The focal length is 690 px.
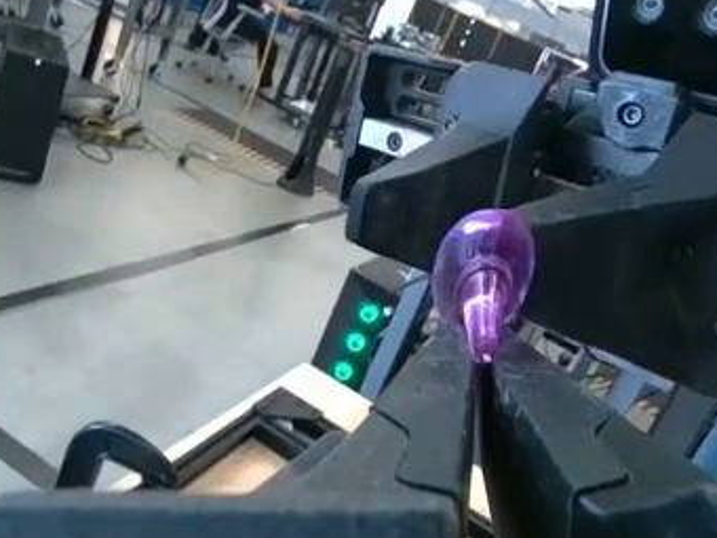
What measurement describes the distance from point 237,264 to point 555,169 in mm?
3137

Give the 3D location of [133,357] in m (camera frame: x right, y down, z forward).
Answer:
(-0.730, 0.288, 2.316)

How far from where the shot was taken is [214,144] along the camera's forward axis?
4.839 m

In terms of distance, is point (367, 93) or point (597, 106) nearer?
point (597, 106)

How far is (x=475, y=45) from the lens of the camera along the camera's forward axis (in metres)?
5.247

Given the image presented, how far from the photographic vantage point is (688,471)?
6.1cm

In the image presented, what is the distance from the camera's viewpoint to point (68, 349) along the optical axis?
2228mm

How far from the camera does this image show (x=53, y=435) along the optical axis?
6.165 ft

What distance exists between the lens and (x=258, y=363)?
256.3 centimetres

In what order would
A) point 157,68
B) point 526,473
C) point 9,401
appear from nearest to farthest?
point 526,473, point 9,401, point 157,68

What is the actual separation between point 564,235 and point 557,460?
0.206 feet

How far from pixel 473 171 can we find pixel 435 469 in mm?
96

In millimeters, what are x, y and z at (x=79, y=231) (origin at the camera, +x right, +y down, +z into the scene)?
(-1175, -163, 2986)

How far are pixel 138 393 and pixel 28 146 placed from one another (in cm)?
155.5

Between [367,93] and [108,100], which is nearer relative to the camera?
[367,93]

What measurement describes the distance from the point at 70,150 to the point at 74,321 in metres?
1.682

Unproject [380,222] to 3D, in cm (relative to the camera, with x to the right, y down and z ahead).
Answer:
(0.4, -0.9, 12.8)

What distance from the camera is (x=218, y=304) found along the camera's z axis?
9.377ft

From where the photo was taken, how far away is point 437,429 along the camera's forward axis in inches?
2.77

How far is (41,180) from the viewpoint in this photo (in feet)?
10.811

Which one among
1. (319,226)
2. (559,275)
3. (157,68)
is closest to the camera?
(559,275)

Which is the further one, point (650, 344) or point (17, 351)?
point (17, 351)

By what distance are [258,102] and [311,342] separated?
385.1 centimetres
